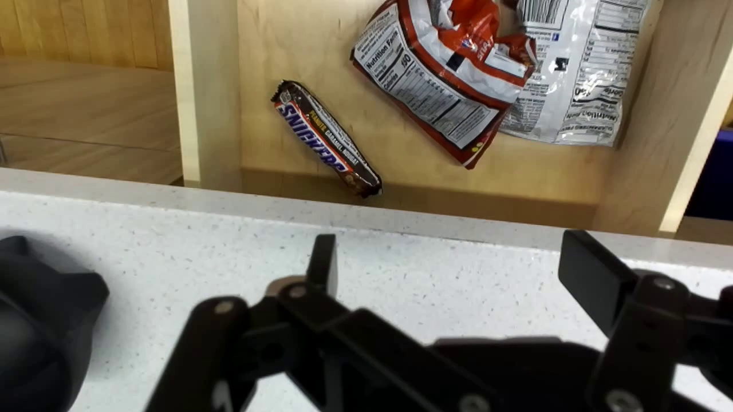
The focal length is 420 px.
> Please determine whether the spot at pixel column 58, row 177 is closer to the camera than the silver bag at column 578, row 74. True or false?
True.
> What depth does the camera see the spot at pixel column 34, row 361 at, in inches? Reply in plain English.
The camera is separated from the spot at pixel column 34, row 361 by 9.1 inches.
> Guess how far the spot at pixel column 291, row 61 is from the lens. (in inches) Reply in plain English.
From where the picture was taken, the spot at pixel column 291, row 61 is about 14.1 inches away.
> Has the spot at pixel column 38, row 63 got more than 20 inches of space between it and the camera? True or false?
True.
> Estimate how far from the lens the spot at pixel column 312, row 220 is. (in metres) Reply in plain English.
Seen from the camera, the spot at pixel column 312, row 220 lies at a depth of 0.255 metres.
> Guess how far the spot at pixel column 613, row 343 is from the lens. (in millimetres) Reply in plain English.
Relative to the camera, the spot at pixel column 613, row 343 sits at a depth of 88 millimetres.
